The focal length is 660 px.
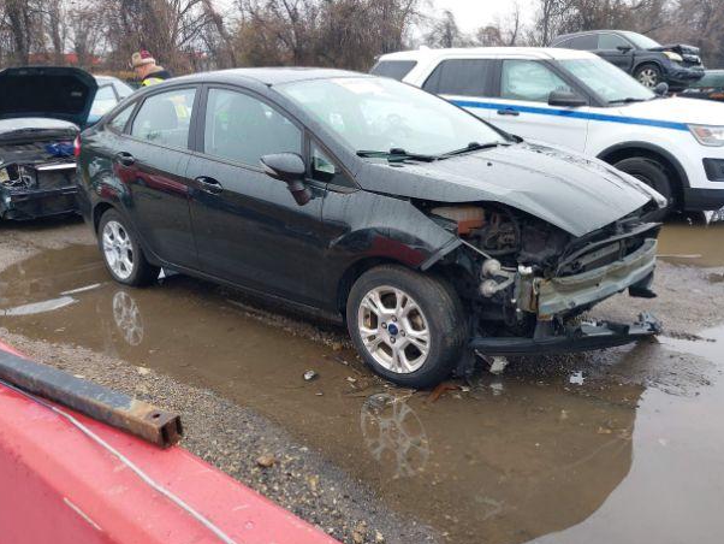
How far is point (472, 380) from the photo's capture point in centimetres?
389

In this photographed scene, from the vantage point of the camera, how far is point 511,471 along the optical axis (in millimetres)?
3056

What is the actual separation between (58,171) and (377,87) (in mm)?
4635

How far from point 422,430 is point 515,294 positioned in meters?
0.85

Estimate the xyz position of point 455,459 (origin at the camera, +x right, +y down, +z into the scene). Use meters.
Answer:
(0.45, 0.90, 3.16)

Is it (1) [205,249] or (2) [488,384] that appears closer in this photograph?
(2) [488,384]

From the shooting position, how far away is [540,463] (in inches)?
122

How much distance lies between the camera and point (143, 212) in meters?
5.16

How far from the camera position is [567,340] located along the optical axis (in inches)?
142

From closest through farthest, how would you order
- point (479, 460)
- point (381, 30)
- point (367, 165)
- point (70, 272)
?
1. point (479, 460)
2. point (367, 165)
3. point (70, 272)
4. point (381, 30)

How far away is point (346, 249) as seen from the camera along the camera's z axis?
3834mm

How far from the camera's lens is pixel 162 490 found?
68.5 inches

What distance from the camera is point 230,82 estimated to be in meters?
4.60

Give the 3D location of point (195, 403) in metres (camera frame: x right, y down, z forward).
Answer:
(-0.94, 0.74, 3.70)

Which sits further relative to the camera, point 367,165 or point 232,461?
point 367,165

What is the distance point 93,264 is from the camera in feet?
21.3

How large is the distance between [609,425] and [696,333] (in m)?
1.53

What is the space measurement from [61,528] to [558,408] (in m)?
2.59

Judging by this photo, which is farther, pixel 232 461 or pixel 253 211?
pixel 253 211

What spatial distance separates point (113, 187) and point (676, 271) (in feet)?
16.0

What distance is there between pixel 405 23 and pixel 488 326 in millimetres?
29825

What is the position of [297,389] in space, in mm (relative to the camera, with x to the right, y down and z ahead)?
(-378, 689, 3870)

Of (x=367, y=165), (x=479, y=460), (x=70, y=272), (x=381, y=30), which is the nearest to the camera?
(x=479, y=460)
